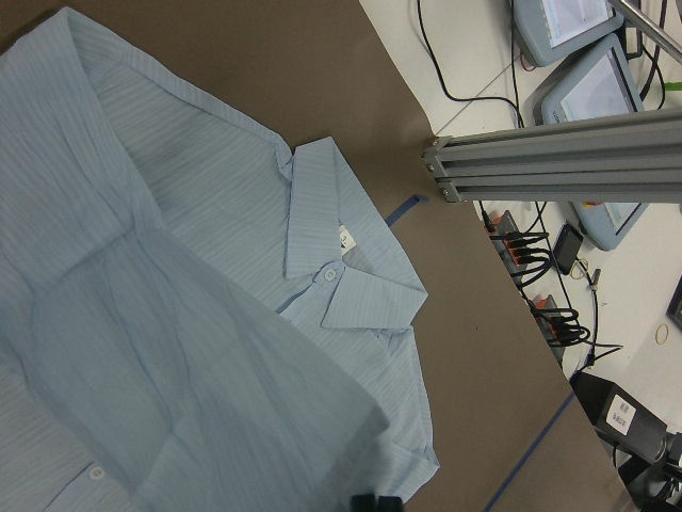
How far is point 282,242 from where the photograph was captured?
0.455 metres

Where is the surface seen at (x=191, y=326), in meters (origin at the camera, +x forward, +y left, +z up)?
(0.354, 0.107, -0.049)

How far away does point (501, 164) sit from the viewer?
447 mm

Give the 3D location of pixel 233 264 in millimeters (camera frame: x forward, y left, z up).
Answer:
(434, 94, -4)

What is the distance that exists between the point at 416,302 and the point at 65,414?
334mm

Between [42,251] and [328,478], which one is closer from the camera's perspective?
[328,478]

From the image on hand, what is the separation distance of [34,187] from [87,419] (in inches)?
6.88

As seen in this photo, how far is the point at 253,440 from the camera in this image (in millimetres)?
238

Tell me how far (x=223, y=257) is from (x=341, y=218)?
0.122 m

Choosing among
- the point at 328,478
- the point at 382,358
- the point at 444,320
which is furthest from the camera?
the point at 444,320

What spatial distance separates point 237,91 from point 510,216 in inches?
18.22

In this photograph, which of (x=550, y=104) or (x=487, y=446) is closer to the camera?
(x=487, y=446)

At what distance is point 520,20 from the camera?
2.242ft

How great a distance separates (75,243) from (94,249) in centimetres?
1.3

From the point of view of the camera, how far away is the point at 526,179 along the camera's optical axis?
1.421 feet

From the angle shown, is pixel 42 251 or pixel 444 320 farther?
pixel 444 320

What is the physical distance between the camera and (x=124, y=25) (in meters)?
0.372

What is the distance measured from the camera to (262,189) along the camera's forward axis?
441 mm

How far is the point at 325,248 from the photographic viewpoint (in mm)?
476

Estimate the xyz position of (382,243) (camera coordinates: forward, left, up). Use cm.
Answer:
(51.0, -4.2, 1.6)

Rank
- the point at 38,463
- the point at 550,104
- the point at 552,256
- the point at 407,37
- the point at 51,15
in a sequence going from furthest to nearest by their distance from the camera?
the point at 552,256
the point at 550,104
the point at 407,37
the point at 38,463
the point at 51,15

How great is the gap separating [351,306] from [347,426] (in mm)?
290

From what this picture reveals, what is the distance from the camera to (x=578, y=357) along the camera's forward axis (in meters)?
0.877
